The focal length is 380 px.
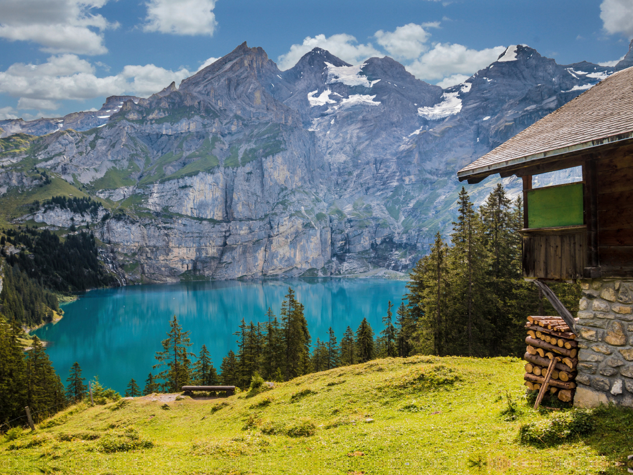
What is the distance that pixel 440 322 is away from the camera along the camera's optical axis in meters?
34.0

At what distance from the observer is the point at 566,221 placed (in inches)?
445

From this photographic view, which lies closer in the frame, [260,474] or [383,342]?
[260,474]

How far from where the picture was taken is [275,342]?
51733mm

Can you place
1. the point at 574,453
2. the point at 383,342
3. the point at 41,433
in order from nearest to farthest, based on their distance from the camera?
the point at 574,453
the point at 41,433
the point at 383,342

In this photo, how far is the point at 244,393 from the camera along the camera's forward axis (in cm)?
2526

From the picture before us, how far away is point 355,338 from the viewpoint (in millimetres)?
77233

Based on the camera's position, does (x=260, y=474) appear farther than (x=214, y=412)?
No

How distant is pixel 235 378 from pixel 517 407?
43.8 meters

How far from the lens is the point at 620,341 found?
390 inches

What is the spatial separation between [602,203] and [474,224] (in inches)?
910

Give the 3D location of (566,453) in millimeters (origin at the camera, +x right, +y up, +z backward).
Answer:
(5531, -4773, -8560)

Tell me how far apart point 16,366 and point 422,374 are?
48276mm

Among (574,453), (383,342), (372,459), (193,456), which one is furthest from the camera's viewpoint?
(383,342)

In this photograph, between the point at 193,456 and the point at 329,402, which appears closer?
the point at 193,456

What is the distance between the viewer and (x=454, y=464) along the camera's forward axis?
29.5 feet

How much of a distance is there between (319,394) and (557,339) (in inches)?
440

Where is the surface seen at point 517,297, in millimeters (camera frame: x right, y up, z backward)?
(16787, -5053, -32337)

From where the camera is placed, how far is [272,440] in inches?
519

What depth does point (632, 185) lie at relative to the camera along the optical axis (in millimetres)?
10038

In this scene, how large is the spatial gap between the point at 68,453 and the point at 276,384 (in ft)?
46.7

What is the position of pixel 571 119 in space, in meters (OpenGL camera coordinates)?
(7.85, 3.62, -11.90)

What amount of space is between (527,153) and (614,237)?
3130 mm
